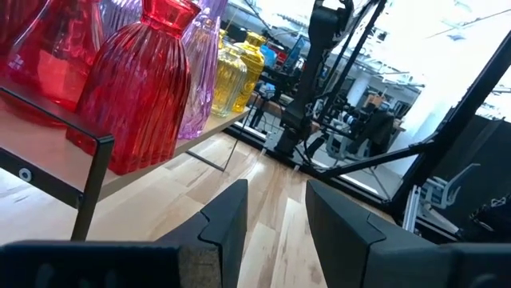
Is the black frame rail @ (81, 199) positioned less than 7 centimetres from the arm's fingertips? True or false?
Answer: false
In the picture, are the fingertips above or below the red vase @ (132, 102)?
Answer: below
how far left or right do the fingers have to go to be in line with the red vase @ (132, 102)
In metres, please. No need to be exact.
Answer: left: 0.09 metres
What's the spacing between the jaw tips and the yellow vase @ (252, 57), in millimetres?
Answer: 331 millimetres
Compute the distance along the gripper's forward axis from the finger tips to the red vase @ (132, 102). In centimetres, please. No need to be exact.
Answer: 6 centimetres
